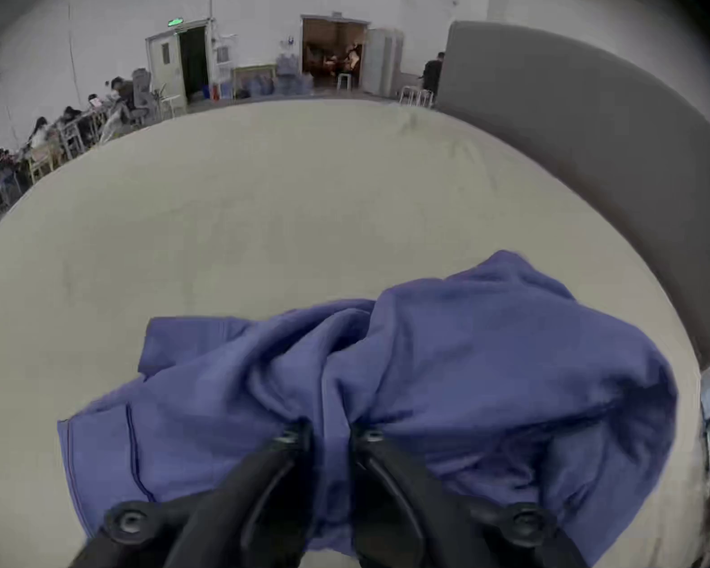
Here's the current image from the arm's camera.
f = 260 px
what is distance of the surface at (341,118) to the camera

68.3 centimeters

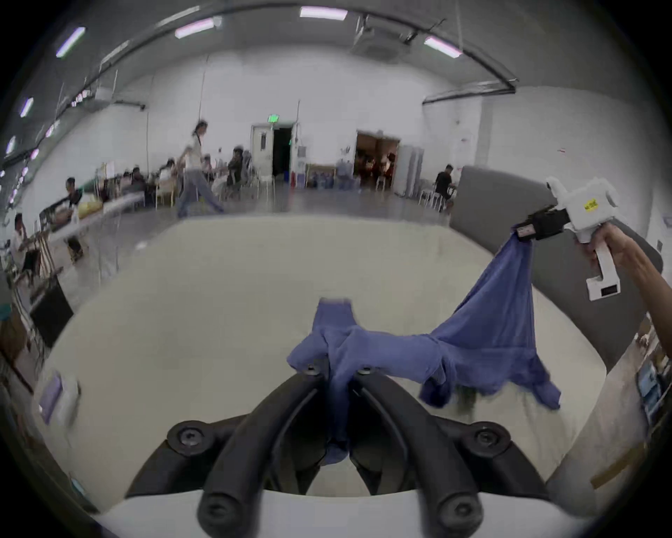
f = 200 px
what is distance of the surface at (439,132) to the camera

584.8 centimeters

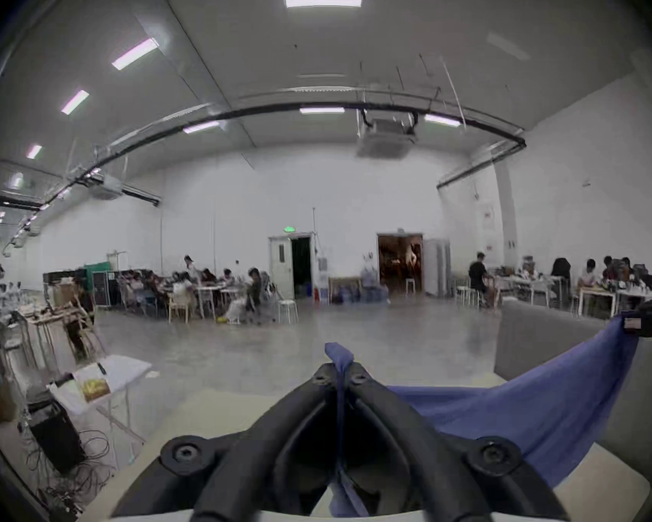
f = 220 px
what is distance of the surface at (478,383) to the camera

102.2 centimeters

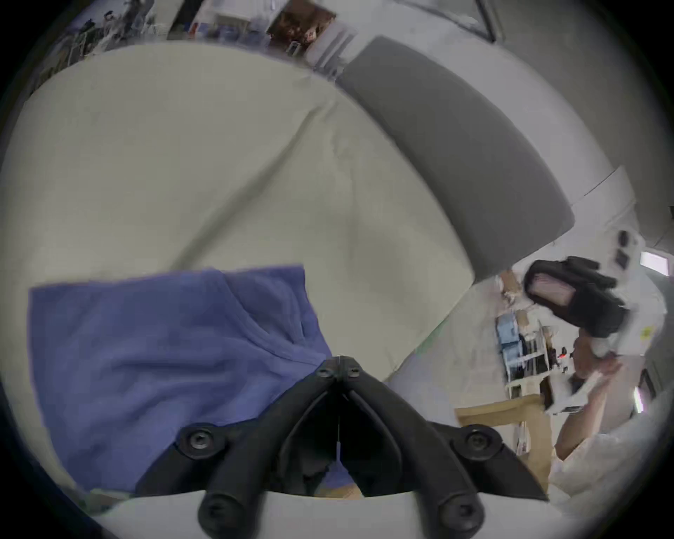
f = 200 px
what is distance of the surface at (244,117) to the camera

36.4 centimeters

